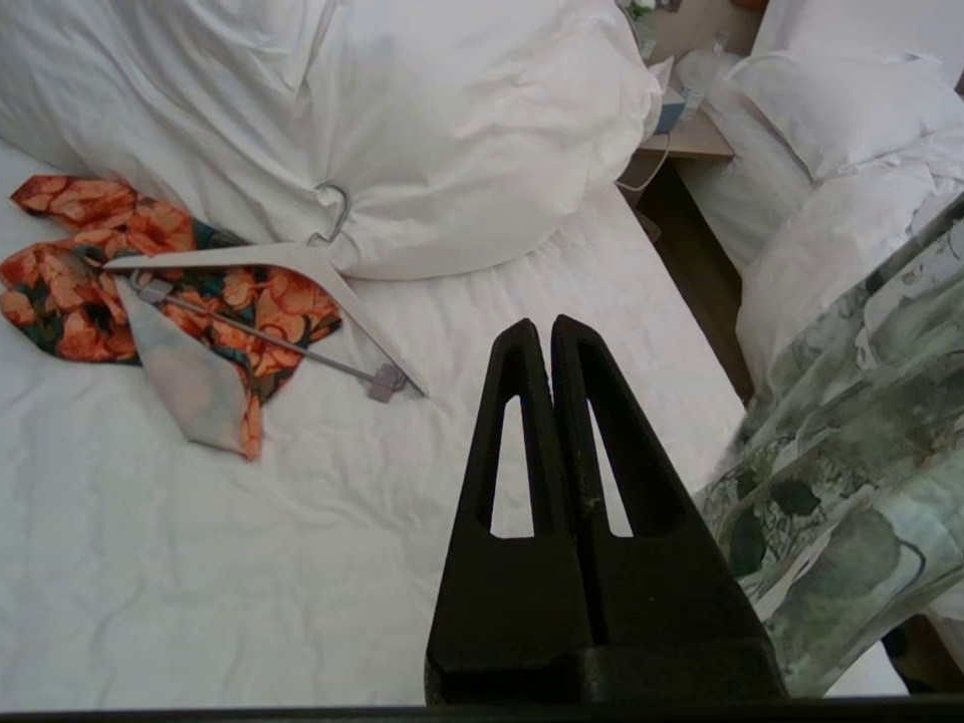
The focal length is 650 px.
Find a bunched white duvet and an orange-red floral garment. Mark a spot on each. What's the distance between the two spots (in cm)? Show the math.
Bunched white duvet: pixel (346, 110), depth ≈ 84.9 cm
Orange-red floral garment: pixel (94, 272), depth ≈ 81.6 cm
Difference in the image plane ≈ 37.8 cm
Depth difference = 84.9 - 81.6 = 3.3 cm
Straight-line distance = √(difference in the image plane² + depth difference²) = √(37.8² + 3.3²) = 37.9 cm
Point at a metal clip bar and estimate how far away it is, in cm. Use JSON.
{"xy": [268, 335], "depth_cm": 85.9}
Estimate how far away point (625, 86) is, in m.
1.124
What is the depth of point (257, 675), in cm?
61.9
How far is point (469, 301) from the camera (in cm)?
101.4
